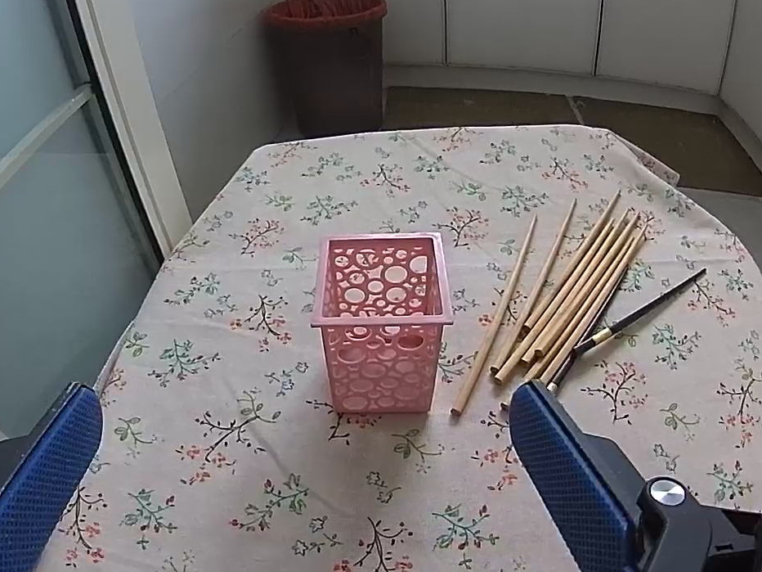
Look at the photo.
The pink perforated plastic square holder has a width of 7.5 cm.
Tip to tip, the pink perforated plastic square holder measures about 12.1 cm.
